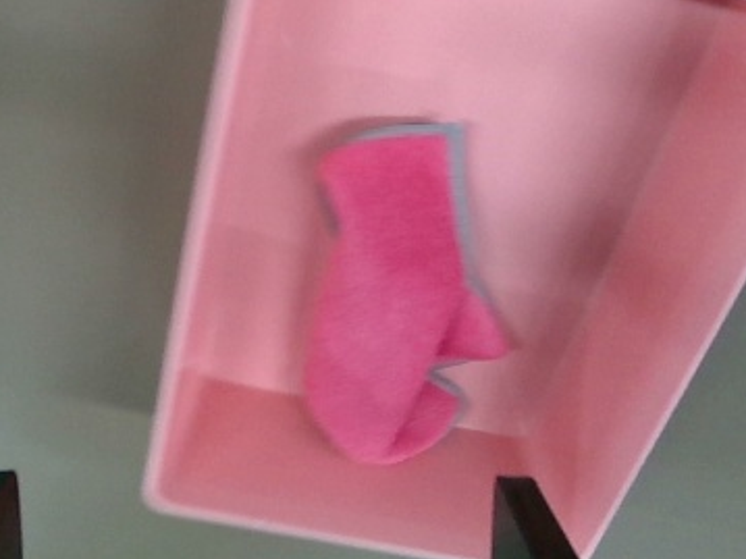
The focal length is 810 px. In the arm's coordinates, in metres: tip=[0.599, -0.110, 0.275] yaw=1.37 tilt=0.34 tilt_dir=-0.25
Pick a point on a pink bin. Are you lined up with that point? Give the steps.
Pink bin: at (649, 104)
Where the gripper would land: (300, 77)
Error right in the image ≈ 0.184 m
Error up in the image ≈ -0.016 m
Image right, in the arm's axes = (cos(yaw), sin(yaw)) = (cos(1.37), sin(1.37)) = (0.199, 0.980)
Image up, in the arm's axes = (-sin(yaw), cos(yaw)) = (-0.980, 0.199)
Move = error right × image right + error up × image up = 0.184 × (0.199, 0.980) + (-0.016) × (-0.980, 0.199) = (0.052, 0.177) m
New position = tip + move = (0.599, -0.110) + (0.052, 0.177) = (0.651, 0.067) m
Length of the move = √(0.052² + 0.177²) = 0.184 m
Lined up (within 0.02 m)? 0.184 ≥ 0.02, so no
